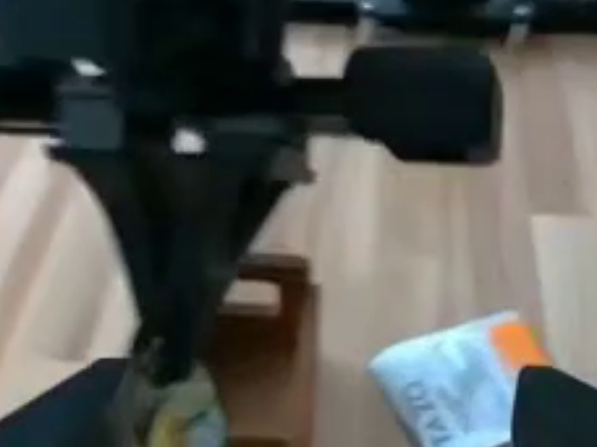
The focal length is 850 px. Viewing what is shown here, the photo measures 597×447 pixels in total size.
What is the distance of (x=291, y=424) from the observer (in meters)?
0.32

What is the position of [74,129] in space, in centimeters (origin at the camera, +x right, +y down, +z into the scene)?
(-6.7, -2.8, 25.2)

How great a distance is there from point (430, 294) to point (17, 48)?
0.28 meters

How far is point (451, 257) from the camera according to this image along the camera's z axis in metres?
0.46

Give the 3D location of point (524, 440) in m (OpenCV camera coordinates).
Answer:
(0.028, 0.027, 0.105)

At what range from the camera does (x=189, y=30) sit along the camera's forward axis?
0.23 m

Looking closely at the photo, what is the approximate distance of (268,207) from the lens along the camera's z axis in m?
0.28

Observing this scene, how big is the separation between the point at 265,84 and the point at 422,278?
0.22 meters

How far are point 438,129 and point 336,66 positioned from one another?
39.1 cm

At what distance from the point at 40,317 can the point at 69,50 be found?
0.26m

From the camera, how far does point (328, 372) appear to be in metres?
0.40

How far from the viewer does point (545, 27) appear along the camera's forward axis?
631 mm

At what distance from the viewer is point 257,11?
0.24 meters

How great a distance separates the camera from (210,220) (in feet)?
0.83

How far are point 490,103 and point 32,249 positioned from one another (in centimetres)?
32.0

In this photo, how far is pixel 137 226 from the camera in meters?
0.26

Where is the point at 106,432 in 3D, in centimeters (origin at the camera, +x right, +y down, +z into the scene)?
(-2.0, 2.2, 8.7)

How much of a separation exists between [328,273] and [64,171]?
0.18 meters
